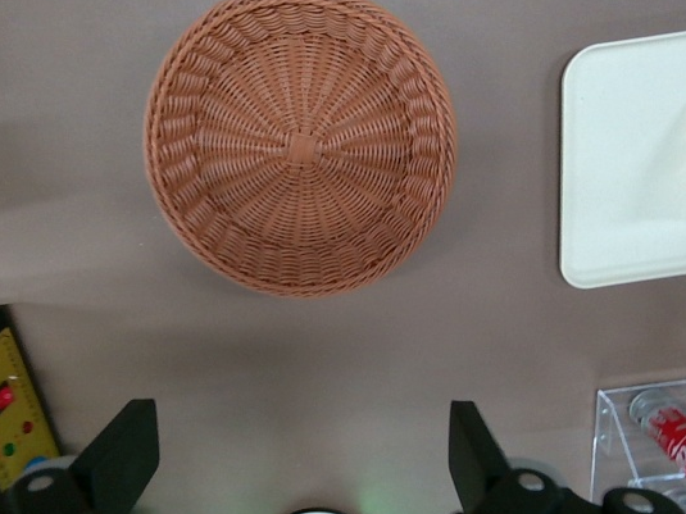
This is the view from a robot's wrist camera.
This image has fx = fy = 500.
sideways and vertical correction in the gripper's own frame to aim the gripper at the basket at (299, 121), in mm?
Left 31 millimeters / up 123 millimeters.
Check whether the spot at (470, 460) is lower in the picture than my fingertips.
Yes.
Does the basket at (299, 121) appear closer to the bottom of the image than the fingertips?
No.
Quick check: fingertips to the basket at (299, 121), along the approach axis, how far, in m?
Roughly 0.36 meters.
